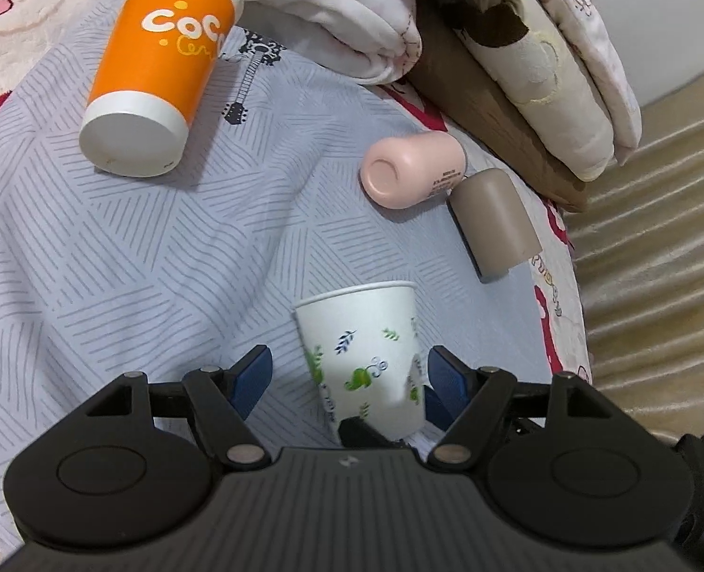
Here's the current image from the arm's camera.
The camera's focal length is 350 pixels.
Q: What distance separates the orange Coco cup @ [154, 73] from the camera?
A: approx. 126 mm
Q: What distance separates the pink bottle @ [413, 167] from the camera?
A: approx. 256 mm
Q: What distance separates the taupe bottle @ [493, 224] from the camera?
A: approx. 340 mm
Q: What distance separates the point at [571, 514] from the camera?
A: approx. 41 mm
Q: What distance separates the point at [314, 74] from the camera?
A: approx. 286 mm
Q: What distance separates the point at [374, 217] from the camera?
A: approx. 288 mm
Q: How much deeper does the point at [92, 121] sit in the image than the point at [168, 393]?
A: approx. 24 mm
Q: Kindly provide the distance between the orange Coco cup @ [154, 73] and the taupe bottle @ [493, 224].
A: approx. 324 mm
